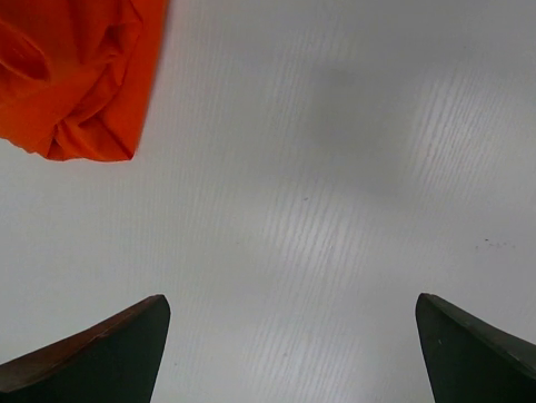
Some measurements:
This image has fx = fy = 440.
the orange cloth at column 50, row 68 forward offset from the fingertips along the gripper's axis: 16 cm.
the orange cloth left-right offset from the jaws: Left: 14 cm.
